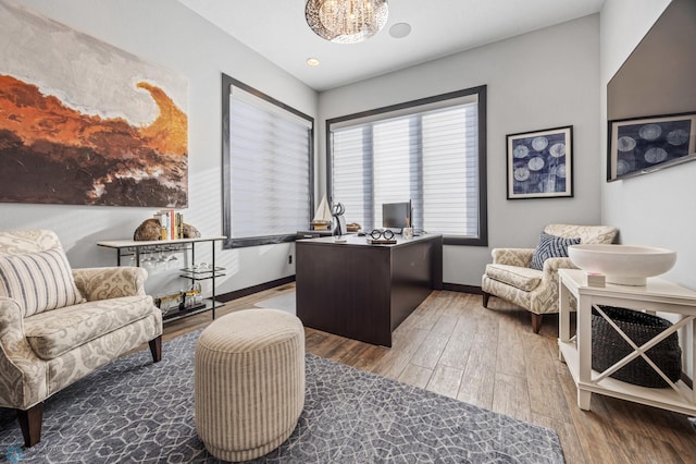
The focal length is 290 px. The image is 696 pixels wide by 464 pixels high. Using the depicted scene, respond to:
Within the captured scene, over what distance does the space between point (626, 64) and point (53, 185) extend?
159 inches

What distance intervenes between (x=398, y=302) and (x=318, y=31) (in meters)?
2.18

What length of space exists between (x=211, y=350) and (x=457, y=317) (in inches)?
89.0

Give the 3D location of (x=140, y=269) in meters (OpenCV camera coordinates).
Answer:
(-1.36, 0.25, 1.88)

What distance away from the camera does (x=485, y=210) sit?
3.44m

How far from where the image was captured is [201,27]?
2.95 metres

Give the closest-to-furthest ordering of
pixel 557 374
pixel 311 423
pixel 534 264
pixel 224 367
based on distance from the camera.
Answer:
pixel 224 367, pixel 311 423, pixel 557 374, pixel 534 264

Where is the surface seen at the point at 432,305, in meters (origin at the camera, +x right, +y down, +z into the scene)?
(0.90, 0.79, 3.08)

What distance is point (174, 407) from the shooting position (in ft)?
4.65

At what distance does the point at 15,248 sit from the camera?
5.25ft

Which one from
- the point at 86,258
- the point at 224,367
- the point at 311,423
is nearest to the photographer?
the point at 224,367

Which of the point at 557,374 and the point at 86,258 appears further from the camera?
the point at 86,258

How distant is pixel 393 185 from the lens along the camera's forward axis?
13.6ft

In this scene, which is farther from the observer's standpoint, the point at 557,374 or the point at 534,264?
the point at 534,264

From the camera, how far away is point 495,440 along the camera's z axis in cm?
121

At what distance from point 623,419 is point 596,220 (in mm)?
2253

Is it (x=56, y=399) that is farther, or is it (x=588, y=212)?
(x=588, y=212)

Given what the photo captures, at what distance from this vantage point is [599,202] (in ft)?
9.50

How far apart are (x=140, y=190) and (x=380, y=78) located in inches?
132

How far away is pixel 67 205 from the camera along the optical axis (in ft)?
6.81

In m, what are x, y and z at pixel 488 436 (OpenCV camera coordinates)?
(0.60, 0.88, 1.23)

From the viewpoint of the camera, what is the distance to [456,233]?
370 cm

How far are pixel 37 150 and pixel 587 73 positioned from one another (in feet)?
15.6
